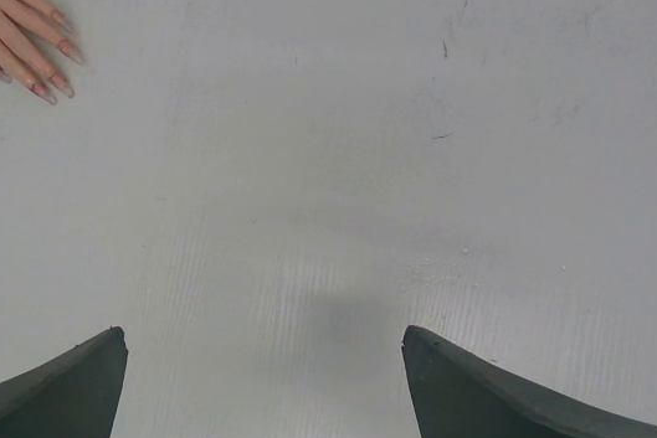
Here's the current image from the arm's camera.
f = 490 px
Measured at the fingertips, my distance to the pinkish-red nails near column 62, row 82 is fifteen inches.
